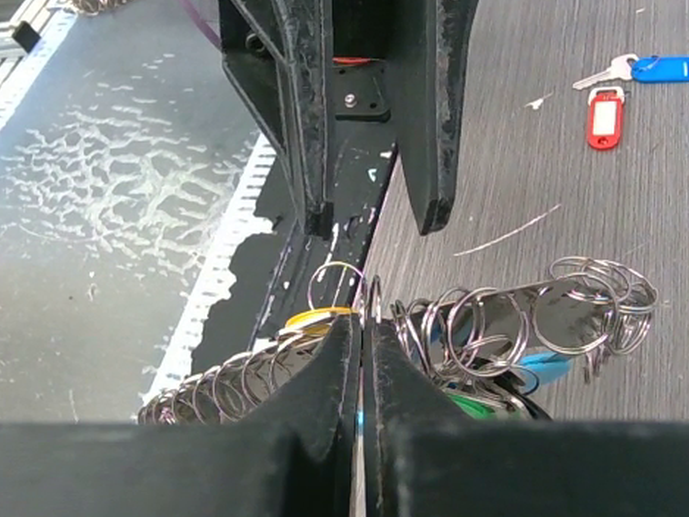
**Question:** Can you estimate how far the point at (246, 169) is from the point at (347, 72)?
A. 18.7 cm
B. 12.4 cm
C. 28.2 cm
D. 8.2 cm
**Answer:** B

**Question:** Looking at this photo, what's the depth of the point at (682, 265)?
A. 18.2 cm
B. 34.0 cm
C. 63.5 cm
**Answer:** B

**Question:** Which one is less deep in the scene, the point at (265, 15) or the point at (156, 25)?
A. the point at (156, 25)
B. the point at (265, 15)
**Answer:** B

